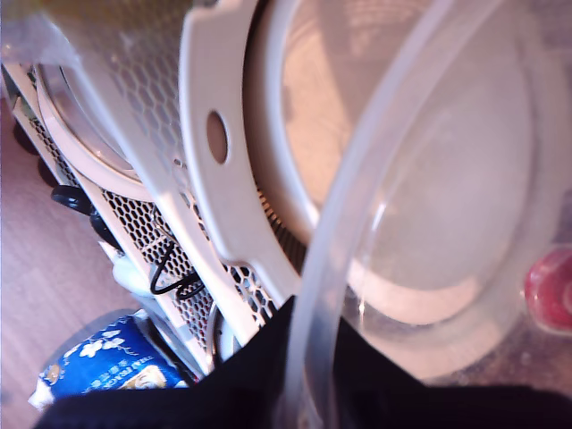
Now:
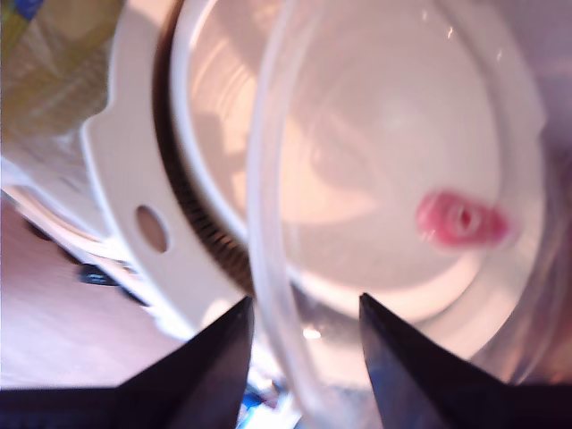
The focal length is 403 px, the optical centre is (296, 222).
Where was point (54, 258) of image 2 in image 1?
[31, 173]
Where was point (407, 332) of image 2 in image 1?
on the gripper
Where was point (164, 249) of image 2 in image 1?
[220, 161]
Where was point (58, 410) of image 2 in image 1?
on the gripper
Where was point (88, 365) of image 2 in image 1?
[25, 290]
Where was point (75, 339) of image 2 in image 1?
[22, 259]
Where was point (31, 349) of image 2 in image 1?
out of view
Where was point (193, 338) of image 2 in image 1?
on the gripper
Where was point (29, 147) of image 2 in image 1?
[91, 33]
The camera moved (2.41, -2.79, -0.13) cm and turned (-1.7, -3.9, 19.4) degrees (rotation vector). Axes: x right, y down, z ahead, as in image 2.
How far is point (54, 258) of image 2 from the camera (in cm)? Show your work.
In image 1: (31, 173)
Lens distortion: small
Without the rotation = (31, 173) rotated by (1.7, 3.9, -19.4) degrees = (65, 246)
Parallax in y = 246 - 258 = -12 px
Pixels from centre = 246 - 222 = 24 px
Depth = (focal length * move down - pixels from centre * move ahead) / parallax = (403 * (-2.79) - 24 * (-0.13)) / (-12) = (-1124.37 - (-3.12)) / (-12) = -1121.25 / (-12) = 93.4 cm
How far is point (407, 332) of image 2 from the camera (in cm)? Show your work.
In image 1: it moves with the camera, so can't triangulate
Depth by eye ~ 10.2 cm
